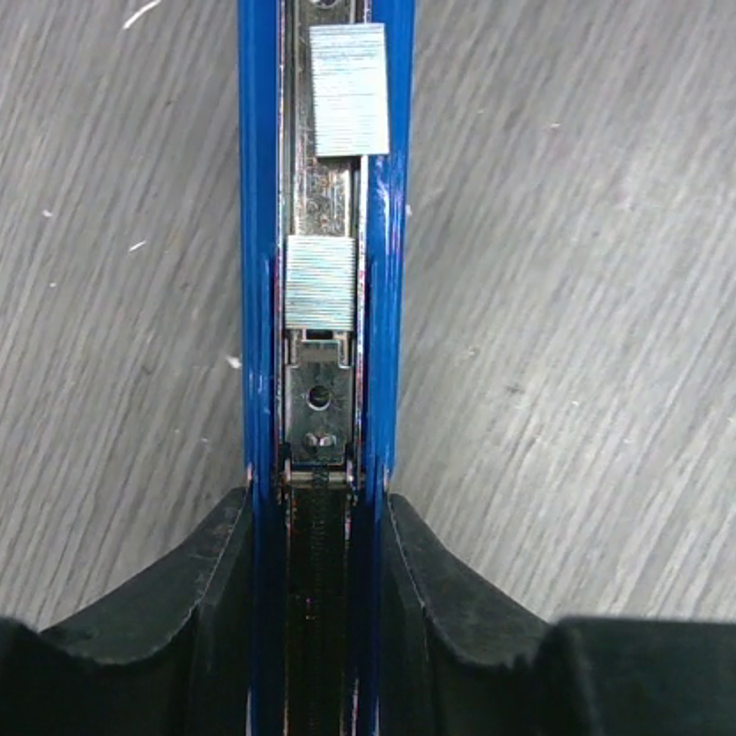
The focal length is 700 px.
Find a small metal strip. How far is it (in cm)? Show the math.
Position in the image: (349, 52)
Edge pixels: (314, 92), (386, 88)
Apparent span = sqrt((386 - 314)**2 + (92 - 88)**2) = 72 px
Physical span ~ 1.2 cm
Depth = focal length * physical span / apparent span = 700 * 1.2 / 72 = 11.7 cm
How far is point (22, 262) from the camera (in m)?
0.15
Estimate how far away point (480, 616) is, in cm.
8.2
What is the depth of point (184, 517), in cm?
15.9
